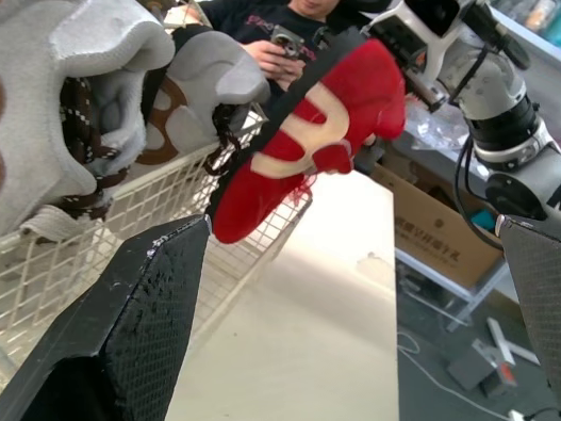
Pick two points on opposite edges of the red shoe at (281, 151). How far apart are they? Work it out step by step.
Real span ≈ 13.9 cm
Edges: (210, 204), (396, 67)
Span in pixels = √((396 − 210)² + (204 − 67)²) = 231 px
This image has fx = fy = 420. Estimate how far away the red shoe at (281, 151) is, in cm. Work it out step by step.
Depth = focal length × real span ÷ span in pixels = 420 × 13.9 ÷ 231 = 25.3 cm
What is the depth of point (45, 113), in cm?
13.6
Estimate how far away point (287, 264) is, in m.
0.46
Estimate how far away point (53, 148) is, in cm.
13.8
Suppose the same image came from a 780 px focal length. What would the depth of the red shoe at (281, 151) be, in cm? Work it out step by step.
Depth = focal length × real span ÷ span in pixels = 780 × 13.9 ÷ 231 = 46.9 cm
